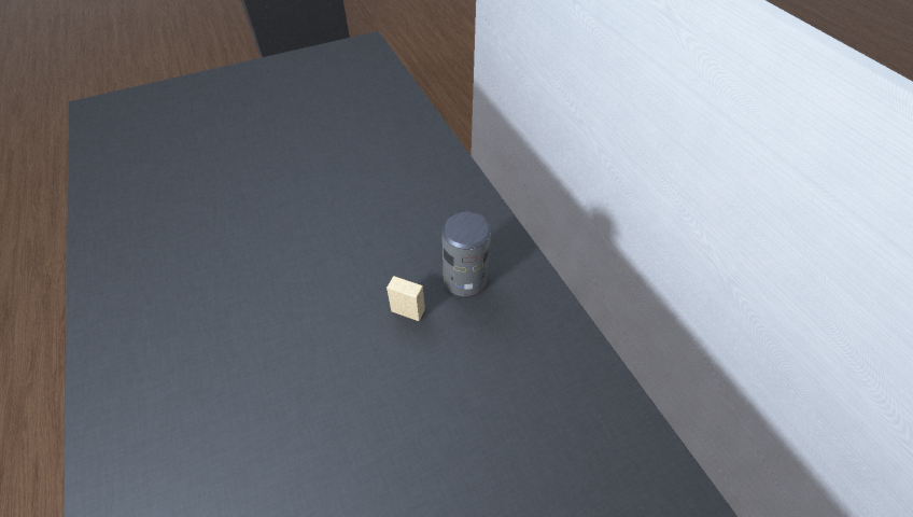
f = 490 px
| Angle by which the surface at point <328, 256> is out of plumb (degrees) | 90 |
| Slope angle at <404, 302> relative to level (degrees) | 90 |
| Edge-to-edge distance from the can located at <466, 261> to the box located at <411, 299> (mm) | 46 |
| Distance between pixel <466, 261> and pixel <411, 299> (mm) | 92 |
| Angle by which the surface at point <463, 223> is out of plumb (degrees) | 90 |
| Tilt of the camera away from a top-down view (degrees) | 38 |
